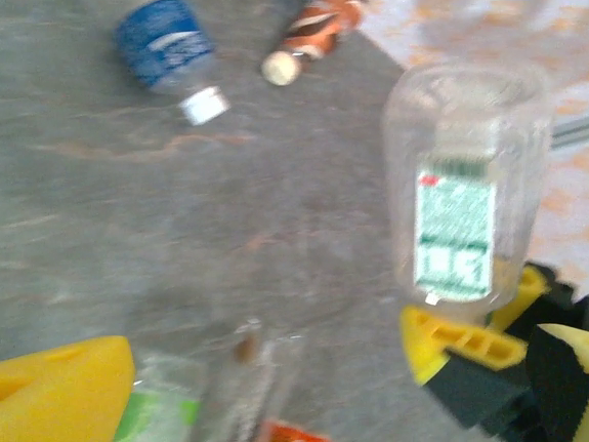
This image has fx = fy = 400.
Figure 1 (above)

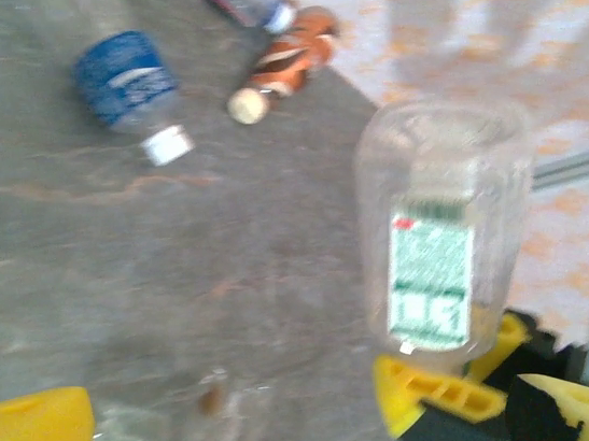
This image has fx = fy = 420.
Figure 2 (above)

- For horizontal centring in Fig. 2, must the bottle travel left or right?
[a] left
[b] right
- [a]
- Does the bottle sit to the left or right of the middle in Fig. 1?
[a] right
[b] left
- [a]
